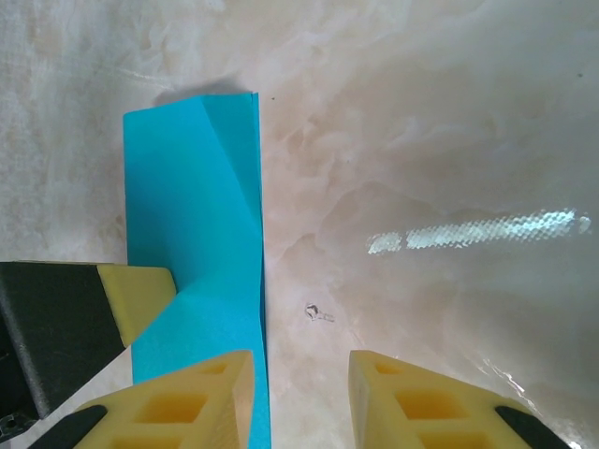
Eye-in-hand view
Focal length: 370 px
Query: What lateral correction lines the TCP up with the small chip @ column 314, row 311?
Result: 0.5 cm to the right
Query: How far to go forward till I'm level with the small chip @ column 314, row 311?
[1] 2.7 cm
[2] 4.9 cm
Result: 2
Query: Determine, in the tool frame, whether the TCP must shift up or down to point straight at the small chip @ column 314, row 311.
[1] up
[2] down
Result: 2
